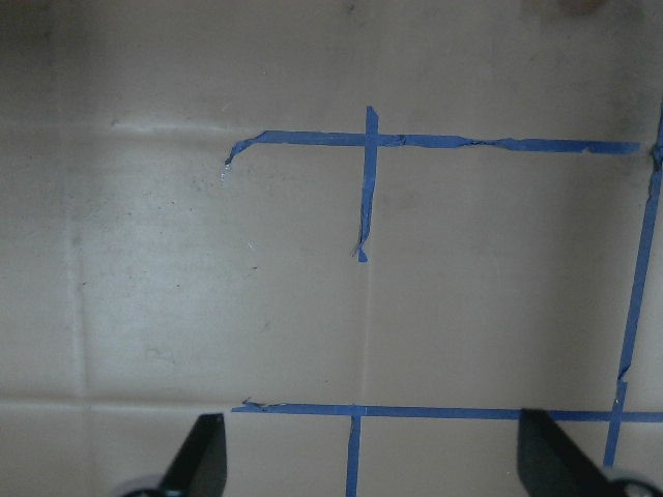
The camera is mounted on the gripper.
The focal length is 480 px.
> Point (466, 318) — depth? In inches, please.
Roughly 16.6 inches
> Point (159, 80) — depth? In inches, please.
Roughly 15.0 inches
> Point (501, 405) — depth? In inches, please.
Roughly 17.3 inches
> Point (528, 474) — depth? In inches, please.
Roughly 5.4 inches
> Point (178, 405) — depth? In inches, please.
Roughly 17.2 inches
